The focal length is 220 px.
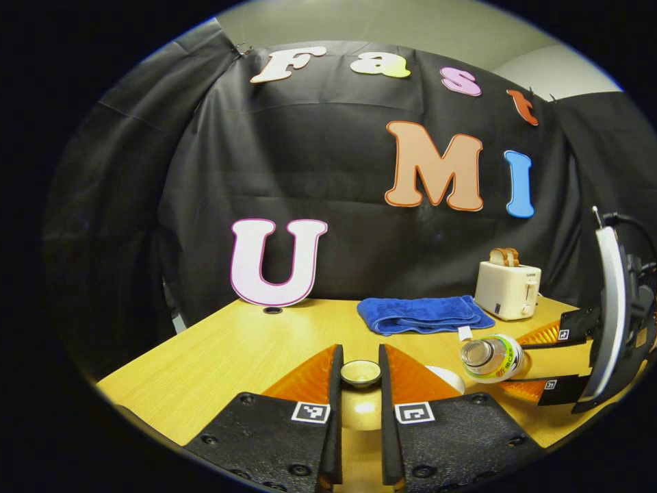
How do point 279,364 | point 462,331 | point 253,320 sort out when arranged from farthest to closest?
1. point 253,320
2. point 462,331
3. point 279,364

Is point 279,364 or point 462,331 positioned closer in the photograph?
point 279,364

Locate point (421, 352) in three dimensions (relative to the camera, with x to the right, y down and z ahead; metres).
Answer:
(0.157, 0.211, 0.316)

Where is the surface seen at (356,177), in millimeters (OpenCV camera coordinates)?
(75, -230, 604)

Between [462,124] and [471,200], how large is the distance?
315 millimetres

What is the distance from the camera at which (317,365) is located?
4.56 inches

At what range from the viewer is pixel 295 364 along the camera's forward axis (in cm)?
29.1

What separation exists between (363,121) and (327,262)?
20.18 inches

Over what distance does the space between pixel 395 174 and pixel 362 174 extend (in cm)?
9.7

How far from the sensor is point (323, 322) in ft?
1.573

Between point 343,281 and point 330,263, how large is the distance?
0.243ft

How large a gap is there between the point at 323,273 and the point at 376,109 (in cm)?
61.8

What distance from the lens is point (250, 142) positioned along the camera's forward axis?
0.607 meters

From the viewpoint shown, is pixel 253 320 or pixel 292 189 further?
pixel 292 189

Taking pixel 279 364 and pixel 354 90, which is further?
pixel 354 90

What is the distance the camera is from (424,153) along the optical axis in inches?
22.17

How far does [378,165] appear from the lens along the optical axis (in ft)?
1.946

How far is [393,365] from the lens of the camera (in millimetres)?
112

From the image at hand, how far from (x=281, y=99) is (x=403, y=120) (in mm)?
417

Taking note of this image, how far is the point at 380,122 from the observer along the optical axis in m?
0.570

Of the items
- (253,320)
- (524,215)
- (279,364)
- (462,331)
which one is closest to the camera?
(279,364)

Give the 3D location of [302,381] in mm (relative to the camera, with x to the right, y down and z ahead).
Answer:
(-17, 81, 96)

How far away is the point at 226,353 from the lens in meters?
0.302
